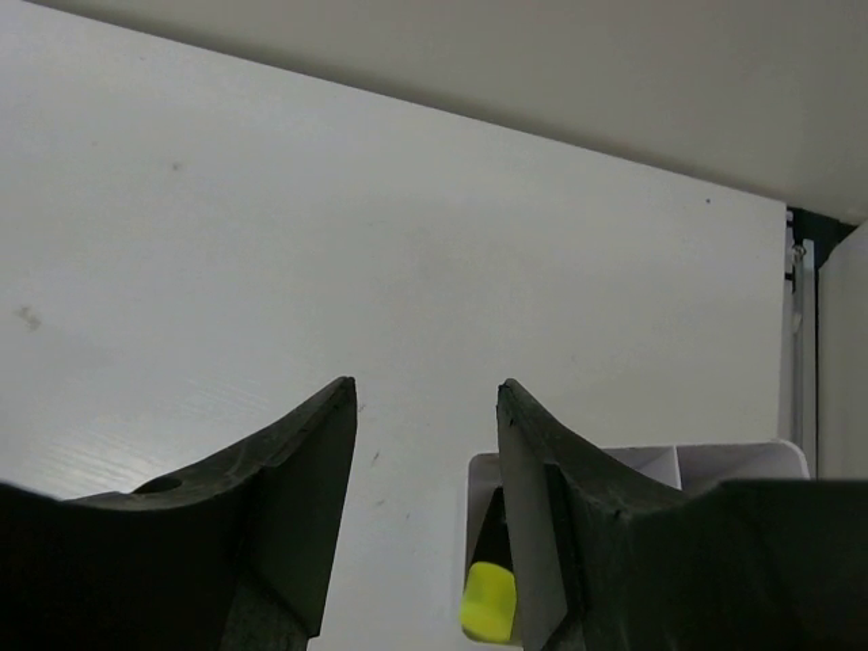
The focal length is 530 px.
How far do the arm's fingertips sit from the white box at <658, 467>?
6.8 inches, roughly.
Relative to my gripper, is the yellow-ended highlighter at <488, 601> on the left or the right?
Easy: right.
Depth to the yellow-ended highlighter at <488, 601>, please.
It's 10.2 inches away.
